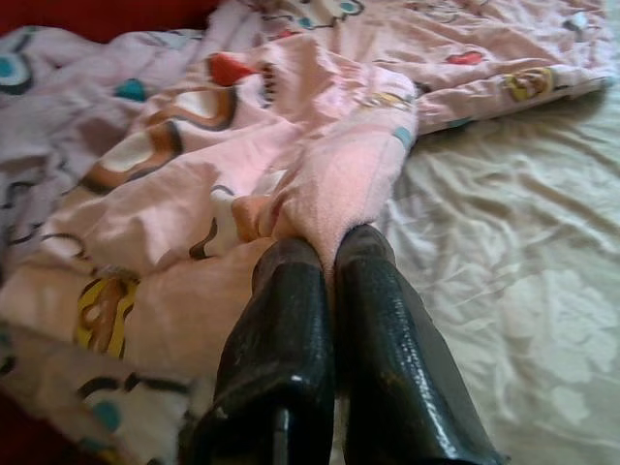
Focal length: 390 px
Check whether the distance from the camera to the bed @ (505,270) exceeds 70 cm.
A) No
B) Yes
A
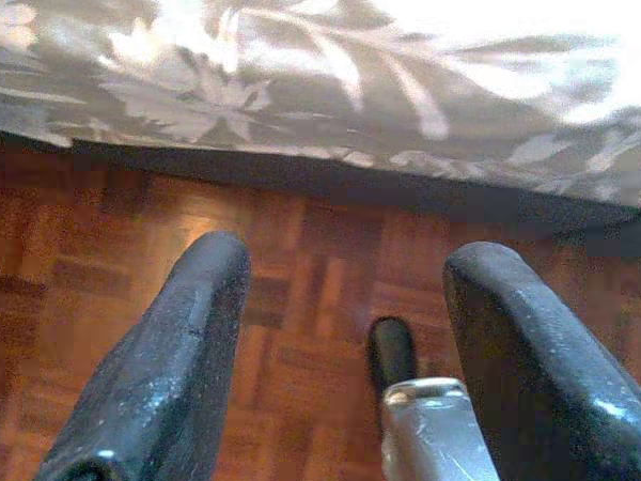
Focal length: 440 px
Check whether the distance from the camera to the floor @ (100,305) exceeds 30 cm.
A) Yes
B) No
A
